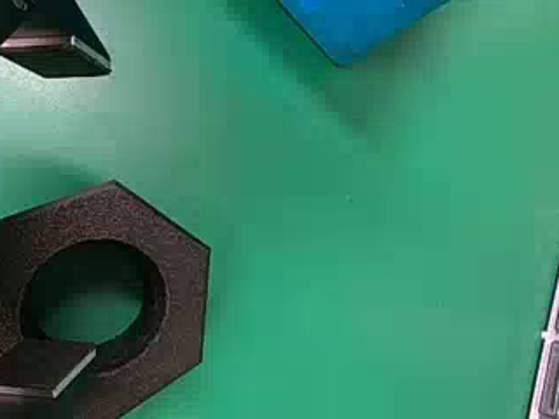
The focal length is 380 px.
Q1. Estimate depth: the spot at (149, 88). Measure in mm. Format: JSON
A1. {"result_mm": 211}

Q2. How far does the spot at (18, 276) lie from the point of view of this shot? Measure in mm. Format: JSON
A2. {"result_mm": 134}

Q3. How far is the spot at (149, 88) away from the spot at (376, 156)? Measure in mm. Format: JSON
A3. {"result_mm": 170}

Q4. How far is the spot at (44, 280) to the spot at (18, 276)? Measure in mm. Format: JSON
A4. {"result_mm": 48}

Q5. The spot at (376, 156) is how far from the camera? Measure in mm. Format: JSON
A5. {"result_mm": 292}

